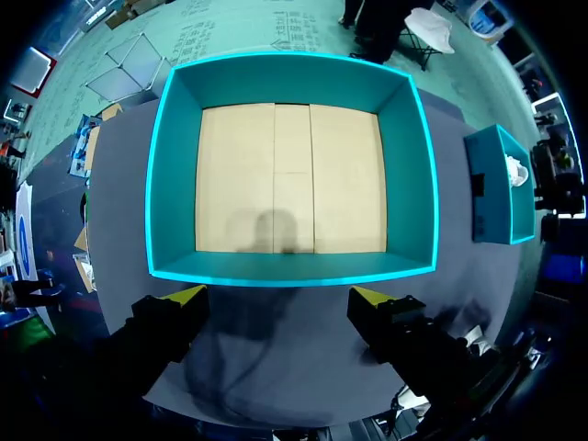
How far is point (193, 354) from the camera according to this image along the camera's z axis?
333 mm

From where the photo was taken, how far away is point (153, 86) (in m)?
0.792

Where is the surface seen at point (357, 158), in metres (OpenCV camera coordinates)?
(0.129, -0.113, 0.328)

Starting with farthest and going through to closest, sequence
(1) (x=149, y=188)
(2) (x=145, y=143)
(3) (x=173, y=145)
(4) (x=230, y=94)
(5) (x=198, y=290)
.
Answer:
1. (2) (x=145, y=143)
2. (4) (x=230, y=94)
3. (3) (x=173, y=145)
4. (1) (x=149, y=188)
5. (5) (x=198, y=290)

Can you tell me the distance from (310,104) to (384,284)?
383mm

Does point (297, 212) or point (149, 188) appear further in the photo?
point (297, 212)

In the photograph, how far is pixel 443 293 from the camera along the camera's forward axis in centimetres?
35.2

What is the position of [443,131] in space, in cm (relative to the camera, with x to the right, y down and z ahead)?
(40.5, -22.9, 34.4)

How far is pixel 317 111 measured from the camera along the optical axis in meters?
0.324

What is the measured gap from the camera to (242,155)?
0.322 meters

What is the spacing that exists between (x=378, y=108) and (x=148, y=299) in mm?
428

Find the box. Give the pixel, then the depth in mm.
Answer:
[289, 270], 230 mm

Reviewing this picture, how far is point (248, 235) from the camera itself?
324mm

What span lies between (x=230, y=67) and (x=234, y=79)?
0.030 m

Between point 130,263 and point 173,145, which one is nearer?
point 173,145

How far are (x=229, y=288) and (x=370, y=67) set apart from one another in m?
0.438

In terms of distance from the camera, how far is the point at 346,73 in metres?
0.225

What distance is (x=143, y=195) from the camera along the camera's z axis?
12.79 inches
